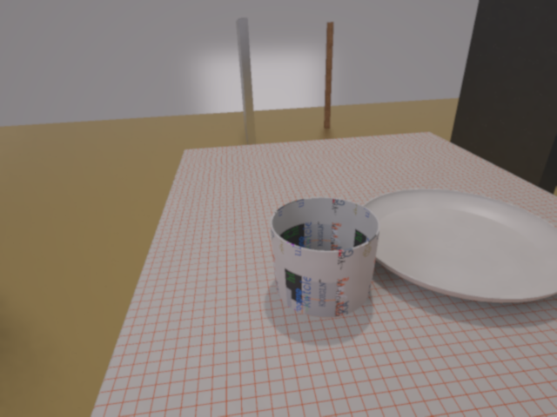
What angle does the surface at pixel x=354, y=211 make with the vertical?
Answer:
1 deg
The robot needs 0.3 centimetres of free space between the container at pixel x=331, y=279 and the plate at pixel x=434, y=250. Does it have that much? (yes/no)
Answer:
yes
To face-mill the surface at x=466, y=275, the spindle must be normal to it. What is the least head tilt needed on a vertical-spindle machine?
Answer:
0 deg
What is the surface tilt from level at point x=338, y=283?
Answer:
88 deg
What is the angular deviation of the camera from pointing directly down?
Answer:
62 deg
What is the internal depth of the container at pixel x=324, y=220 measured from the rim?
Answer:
7.0 centimetres
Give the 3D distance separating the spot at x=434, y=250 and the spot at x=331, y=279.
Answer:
16.4 centimetres
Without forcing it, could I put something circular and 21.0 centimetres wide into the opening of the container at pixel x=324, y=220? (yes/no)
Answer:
no
